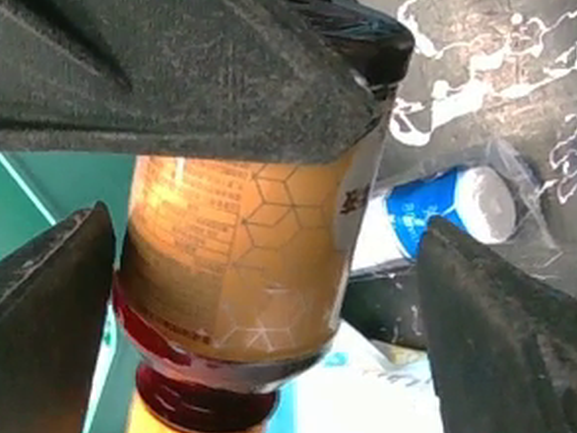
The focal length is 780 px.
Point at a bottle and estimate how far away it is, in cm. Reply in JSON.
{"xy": [231, 280], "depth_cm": 12.6}
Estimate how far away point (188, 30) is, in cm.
10.4
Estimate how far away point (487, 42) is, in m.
0.296
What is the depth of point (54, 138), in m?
0.111
